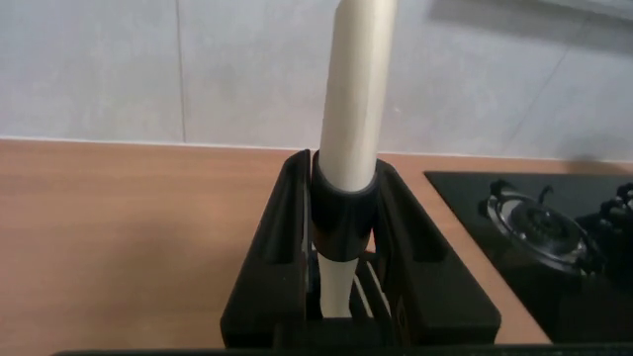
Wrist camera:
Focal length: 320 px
Camera-to-point (x=566, y=123) range? Use a full sentence.
The camera sees point (x=566, y=123) at a depth of 753 mm.
How distant is point (x=255, y=165) from point (x=120, y=67)? Use a full sentence.
Point (x=255, y=165) lies at a distance from point (x=120, y=67) of about 274 mm.
So how far away from us is point (x=551, y=30) in this picture? Use a full sentence.
The camera sees point (x=551, y=30) at a depth of 607 mm.
So is point (x=120, y=67) further from the camera than 300 mm, would you say?
yes
